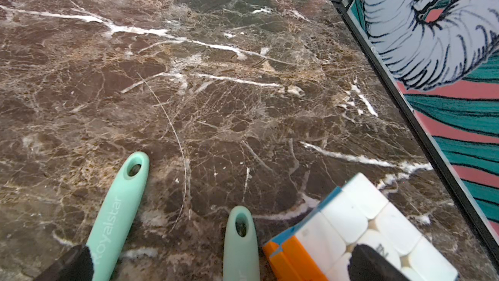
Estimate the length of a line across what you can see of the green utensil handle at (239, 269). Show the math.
Physical size ≈ 2.1 cm
Endpoints: (222, 269), (259, 269)
Apparent size = 259 − 222 = 37 px
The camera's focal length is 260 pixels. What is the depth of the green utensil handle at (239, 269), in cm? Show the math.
Depth = focal length × physical size / apparent size = 260 × 2.1 / 37 = 14.8 cm
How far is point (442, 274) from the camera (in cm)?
11.4
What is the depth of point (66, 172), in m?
0.17
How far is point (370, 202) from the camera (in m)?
0.13
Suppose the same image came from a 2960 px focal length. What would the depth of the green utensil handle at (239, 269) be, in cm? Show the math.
Depth = focal length × physical size / apparent size = 2960 × 2.1 / 37 = 168.0 cm
